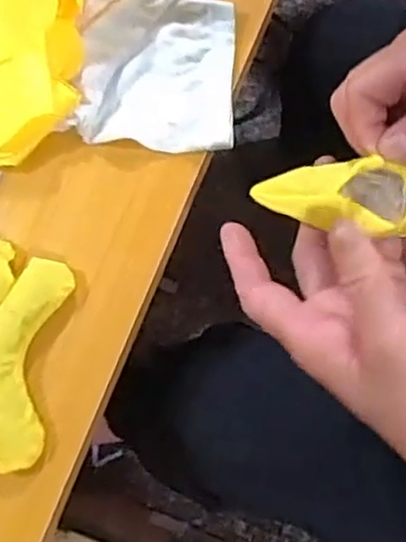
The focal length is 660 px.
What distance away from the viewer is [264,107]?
93.1cm

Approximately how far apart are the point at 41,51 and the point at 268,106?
0.570 meters

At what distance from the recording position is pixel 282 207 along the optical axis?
1.031ft

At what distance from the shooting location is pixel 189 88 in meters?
0.409

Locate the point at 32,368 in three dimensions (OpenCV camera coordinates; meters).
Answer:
(-0.089, 0.049, 0.394)

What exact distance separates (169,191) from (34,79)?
10.4 cm

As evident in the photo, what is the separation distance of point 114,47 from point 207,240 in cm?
50.8

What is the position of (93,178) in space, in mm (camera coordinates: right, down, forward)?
(-65, -59, 420)

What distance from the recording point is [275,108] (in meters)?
0.930

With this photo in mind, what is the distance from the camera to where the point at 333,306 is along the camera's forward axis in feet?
0.999

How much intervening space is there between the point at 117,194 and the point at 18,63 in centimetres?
9.8

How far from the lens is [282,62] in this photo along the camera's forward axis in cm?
92.6

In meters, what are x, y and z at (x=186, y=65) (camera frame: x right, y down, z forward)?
(-0.010, -0.131, 0.412)

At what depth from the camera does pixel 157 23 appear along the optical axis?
1.381 feet

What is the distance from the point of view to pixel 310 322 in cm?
29.5

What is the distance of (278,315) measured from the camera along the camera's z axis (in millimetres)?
305
